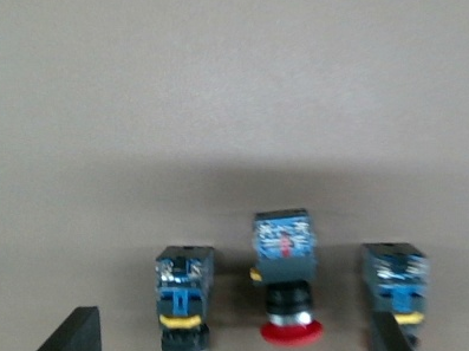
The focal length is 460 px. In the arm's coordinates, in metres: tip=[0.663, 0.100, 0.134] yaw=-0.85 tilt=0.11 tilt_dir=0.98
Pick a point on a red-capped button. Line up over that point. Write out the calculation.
Red-capped button: pixel (286, 284)
Going straight down, the gripper lands at: (253, 255)
Gap right in the image: about 0.019 m
Gap up in the image: about -0.019 m
Image right, in the arm's axes = (cos(yaw), sin(yaw)) = (cos(-0.85), sin(-0.85)) = (0.660, -0.751)
Image up, in the arm's axes = (-sin(yaw), cos(yaw)) = (0.751, 0.660)
Move = gap right * image right + gap up * image up = 0.019 * (0.660, -0.751) + (-0.019) * (0.751, 0.660) = (-0.002, -0.027) m
Goal = tip + move = (0.663, 0.100) + (-0.002, -0.027) = (0.661, 0.073) m
Distance to move = sqrt((-0.002)^2 + (-0.027)^2) = 0.027 m
Lined up before the move (within 0.02 m)? 0.027 >= 0.02, so no
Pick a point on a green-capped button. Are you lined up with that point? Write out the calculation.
Green-capped button: pixel (183, 316)
Going straight down, the gripper lands at: (253, 255)
Gap right in the image: about -0.040 m
Gap up in the image: about -0.034 m
Image right, in the arm's axes = (cos(yaw), sin(yaw)) = (cos(-0.85), sin(-0.85)) = (0.660, -0.751)
Image up, in the arm's axes = (-sin(yaw), cos(yaw)) = (0.751, 0.660)
Move = gap right * image right + gap up * image up = -0.040 * (0.660, -0.751) + (-0.034) * (0.751, 0.660) = (-0.052, 0.008) m
Goal = tip + move = (0.663, 0.100) + (-0.052, 0.008) = (0.611, 0.108) m
Distance to move = sqrt((-0.052)^2 + 0.008^2) = 0.053 m
Lined up (within 0.02 m)? 0.053 >= 0.02, so no
